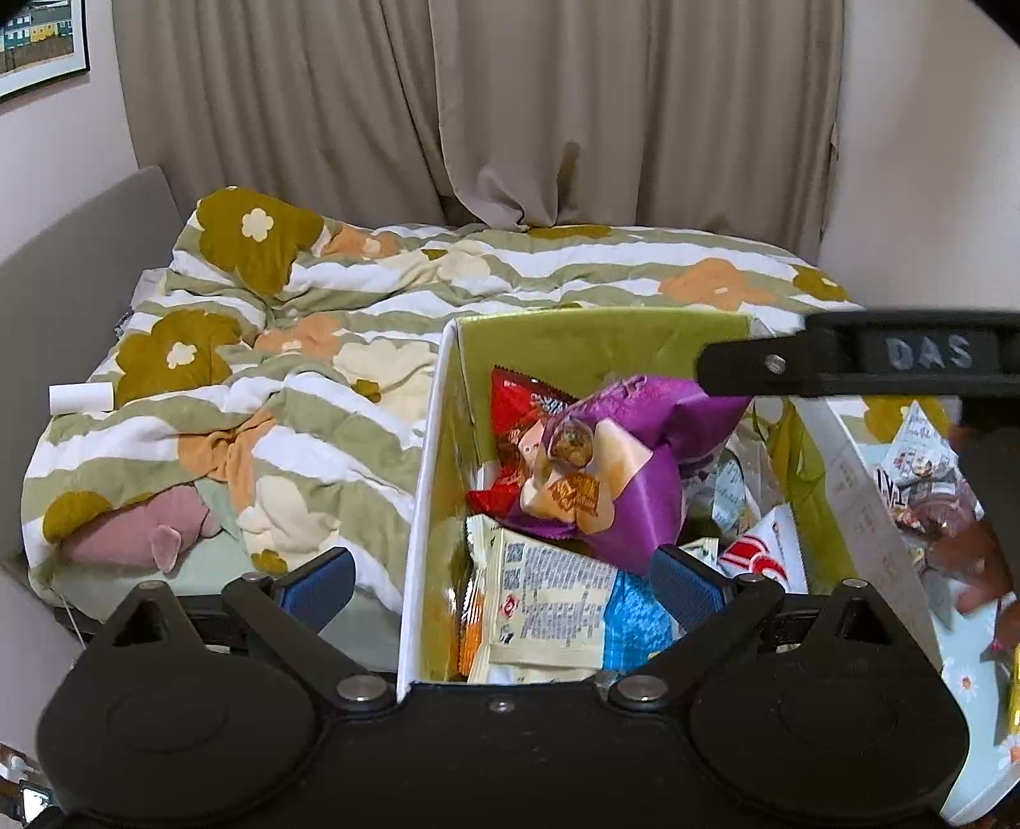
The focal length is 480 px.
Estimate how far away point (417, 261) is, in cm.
95.0
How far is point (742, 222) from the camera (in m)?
1.226
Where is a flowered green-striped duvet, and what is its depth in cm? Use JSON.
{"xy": [274, 372], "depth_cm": 67.9}
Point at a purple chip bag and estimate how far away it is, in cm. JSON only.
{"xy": [618, 453], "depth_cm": 19.7}
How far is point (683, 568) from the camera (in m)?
0.116
